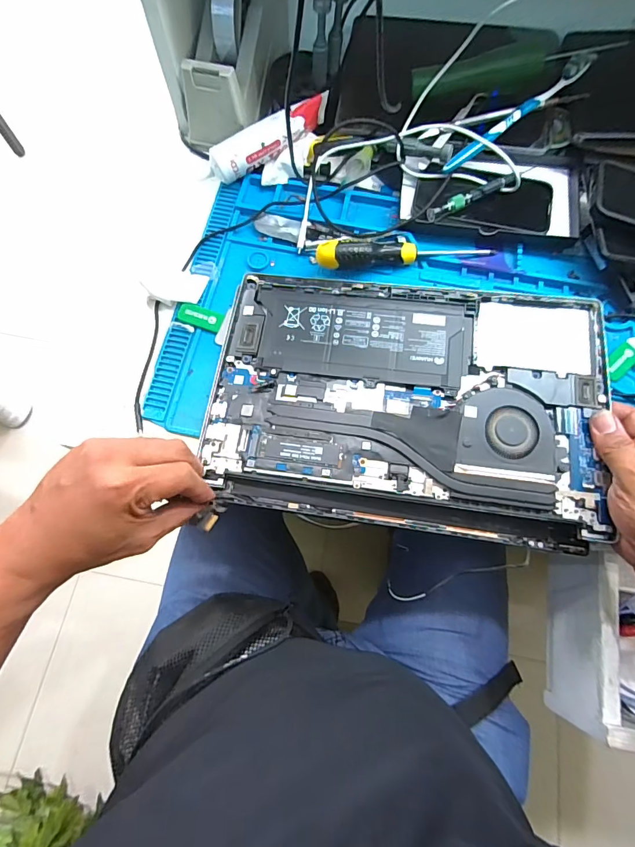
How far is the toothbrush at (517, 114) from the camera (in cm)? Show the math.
Edges: (447, 173), (592, 54)
Physical span across the view ≈ 20.3 cm
Span in the image = √((592 - 447)² + (173 - 54)²) = 188 px
Focal length ≈ 400 px
Distance from the camera = focal length × physical span / span in the image = 400 × 20.3 / 188 = 43.2 cm
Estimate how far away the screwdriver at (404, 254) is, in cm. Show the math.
Edges: (313, 254), (494, 254)
Physical span across the view ≈ 19.6 cm
Span in the image = 494 - 313 = 181 px
Distance from the camera = focal length × physical span / span in the image = 400 × 19.6 / 181 = 43.3 cm
